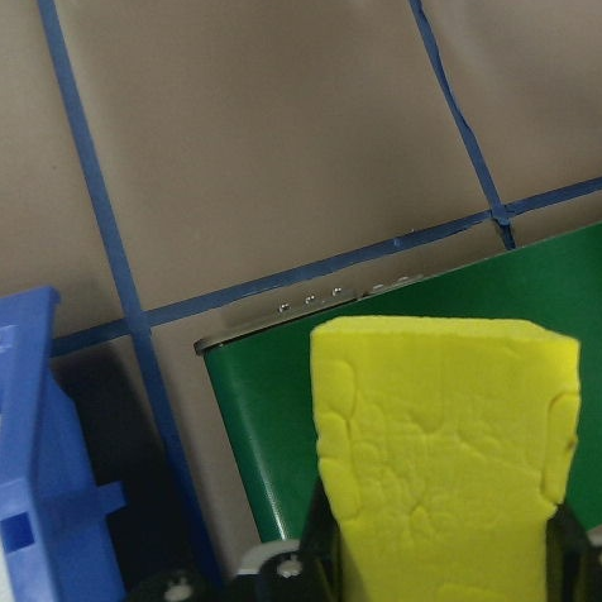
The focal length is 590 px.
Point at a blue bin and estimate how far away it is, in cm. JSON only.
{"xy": [49, 506], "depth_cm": 20.7}
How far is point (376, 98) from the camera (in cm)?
40.5
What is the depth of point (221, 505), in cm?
32.2
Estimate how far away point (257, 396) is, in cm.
28.0
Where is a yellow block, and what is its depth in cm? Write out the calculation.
Position in the image: (447, 417)
Opposite edges: (319, 459), (571, 459)
Span in pixels = 571 - 319 = 252 px
Actual span: about 5.5 cm
Depth = focal length * actual span / span in pixels = 590 * 5.5 / 252 = 12.9 cm
